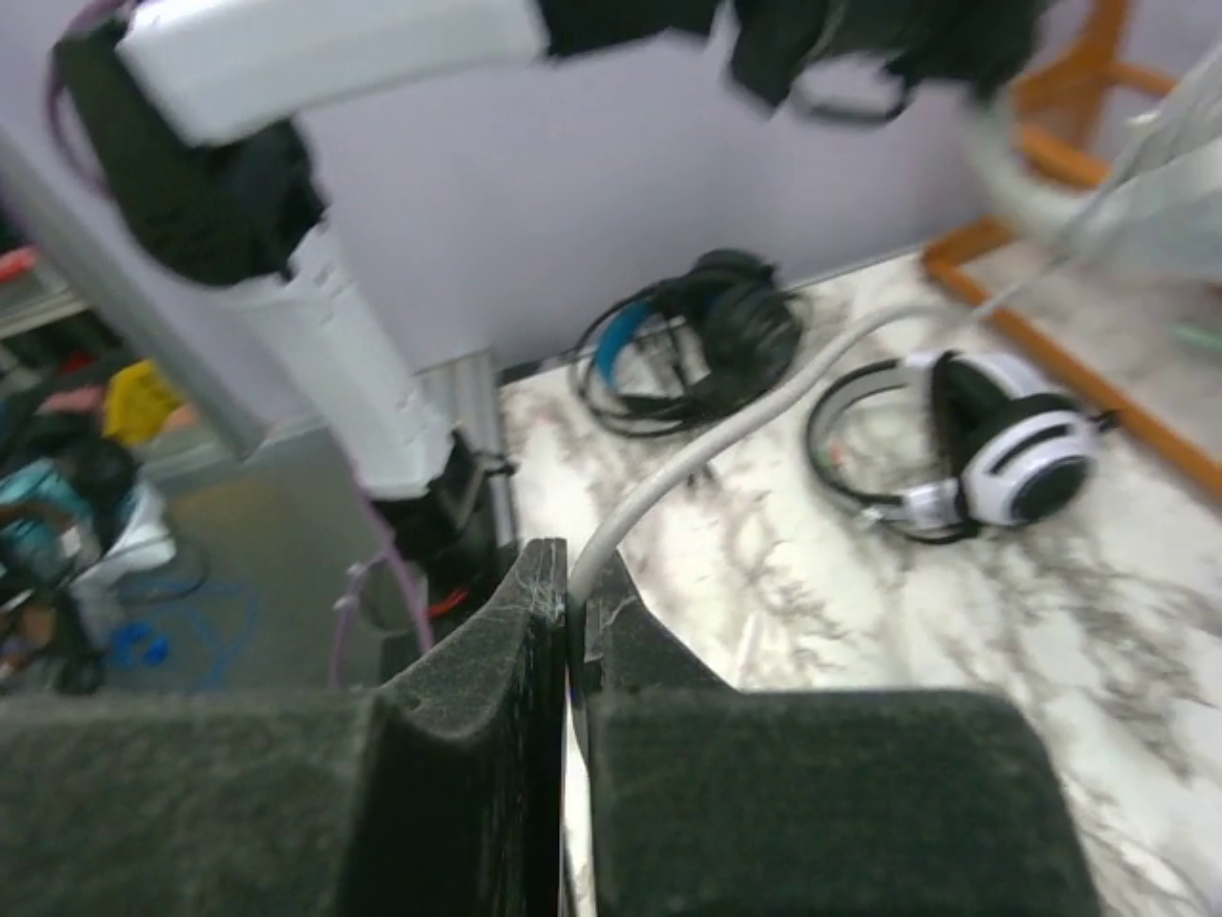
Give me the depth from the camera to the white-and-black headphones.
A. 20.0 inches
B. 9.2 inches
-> A
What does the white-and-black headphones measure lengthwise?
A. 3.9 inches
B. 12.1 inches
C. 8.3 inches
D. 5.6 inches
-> C
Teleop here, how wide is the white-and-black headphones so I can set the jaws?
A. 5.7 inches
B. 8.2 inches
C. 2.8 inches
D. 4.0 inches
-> A
